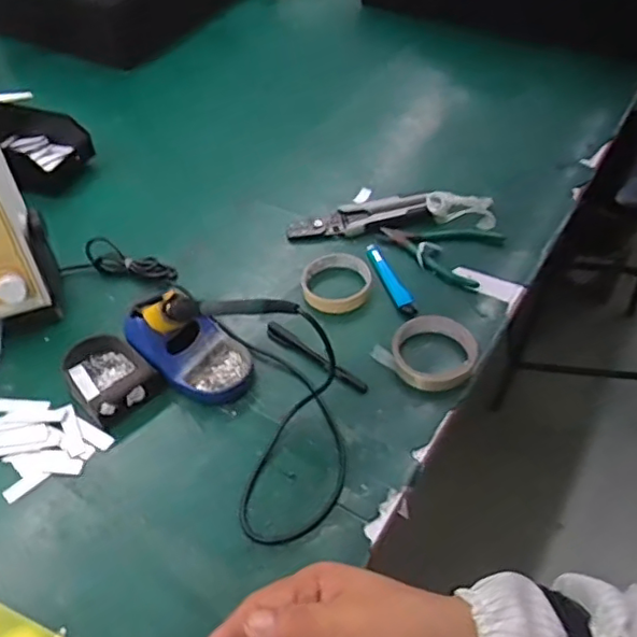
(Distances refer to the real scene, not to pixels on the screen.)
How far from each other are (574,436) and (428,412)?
1008 millimetres

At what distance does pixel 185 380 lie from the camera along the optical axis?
66.2 centimetres

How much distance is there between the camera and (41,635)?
373 mm

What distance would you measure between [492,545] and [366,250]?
4.231ft

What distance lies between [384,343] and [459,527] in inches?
50.46

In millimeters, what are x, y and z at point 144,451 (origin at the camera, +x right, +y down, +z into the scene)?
(-169, 129, 615)

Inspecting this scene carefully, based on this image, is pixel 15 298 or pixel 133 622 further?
pixel 15 298

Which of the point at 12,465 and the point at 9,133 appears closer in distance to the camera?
the point at 12,465

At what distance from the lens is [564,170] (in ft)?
2.849

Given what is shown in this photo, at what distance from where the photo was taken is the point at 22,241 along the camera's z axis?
2.166 feet

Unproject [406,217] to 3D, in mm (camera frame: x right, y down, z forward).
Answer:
(112, -128, 804)

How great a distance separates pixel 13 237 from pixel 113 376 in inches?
6.83

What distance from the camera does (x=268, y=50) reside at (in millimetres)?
1378

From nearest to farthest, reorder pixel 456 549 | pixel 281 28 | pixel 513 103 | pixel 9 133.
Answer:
pixel 9 133 → pixel 513 103 → pixel 281 28 → pixel 456 549

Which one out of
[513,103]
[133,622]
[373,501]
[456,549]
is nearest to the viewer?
[133,622]

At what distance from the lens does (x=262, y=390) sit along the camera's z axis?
2.152 ft

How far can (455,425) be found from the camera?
5.193ft

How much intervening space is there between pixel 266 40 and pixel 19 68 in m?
0.503

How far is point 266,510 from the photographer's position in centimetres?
56.6

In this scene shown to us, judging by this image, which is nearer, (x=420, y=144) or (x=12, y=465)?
(x=12, y=465)

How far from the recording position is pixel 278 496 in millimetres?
574

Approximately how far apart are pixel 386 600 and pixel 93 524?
324 millimetres

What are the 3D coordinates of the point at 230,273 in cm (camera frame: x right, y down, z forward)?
(-10.8, -5.5, 77.6)
